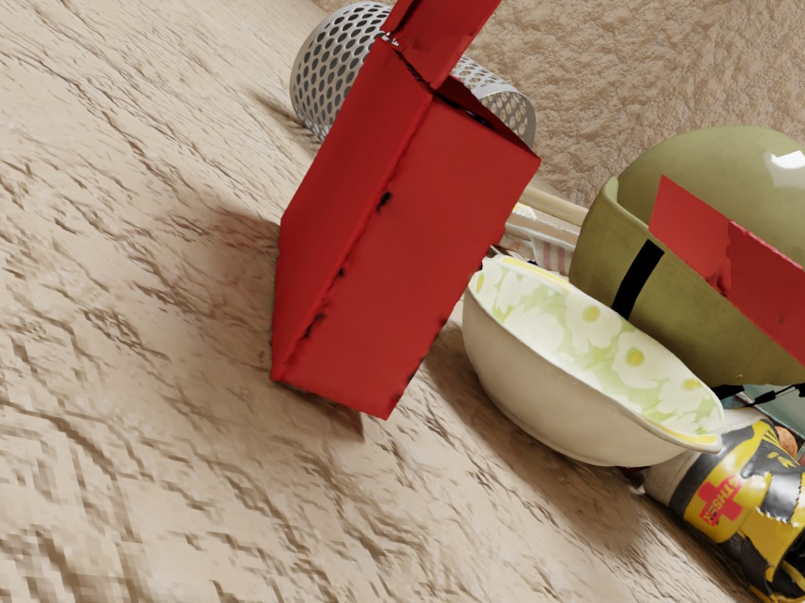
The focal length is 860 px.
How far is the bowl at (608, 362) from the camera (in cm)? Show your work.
Endpoints: (468, 284), (718, 450)
Actual size ≈ 19.0 cm
Size in the image = √((718 − 468)² + (450 − 284)²) = 300 px
Distance = focal length × actual size / size in the image = 860 × 19.0 / 300 = 54.5 cm
